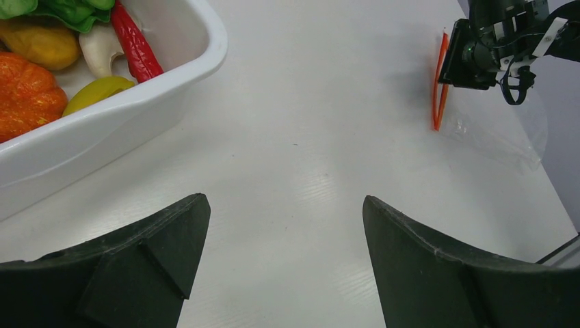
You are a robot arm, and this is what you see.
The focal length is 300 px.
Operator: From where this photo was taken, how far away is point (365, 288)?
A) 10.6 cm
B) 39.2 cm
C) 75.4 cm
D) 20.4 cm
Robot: B) 39.2 cm
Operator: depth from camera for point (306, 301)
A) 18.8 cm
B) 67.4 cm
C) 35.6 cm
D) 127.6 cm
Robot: C) 35.6 cm
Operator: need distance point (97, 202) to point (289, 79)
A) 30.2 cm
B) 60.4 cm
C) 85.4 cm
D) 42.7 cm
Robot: A) 30.2 cm
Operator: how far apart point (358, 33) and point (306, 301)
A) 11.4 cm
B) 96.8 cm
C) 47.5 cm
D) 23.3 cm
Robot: C) 47.5 cm
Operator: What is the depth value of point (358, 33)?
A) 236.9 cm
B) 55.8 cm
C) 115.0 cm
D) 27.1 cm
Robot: B) 55.8 cm
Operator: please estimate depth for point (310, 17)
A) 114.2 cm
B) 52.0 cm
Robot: B) 52.0 cm
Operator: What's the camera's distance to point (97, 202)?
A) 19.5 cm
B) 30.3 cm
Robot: B) 30.3 cm
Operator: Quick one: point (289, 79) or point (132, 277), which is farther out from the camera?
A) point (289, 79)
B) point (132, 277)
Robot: A) point (289, 79)
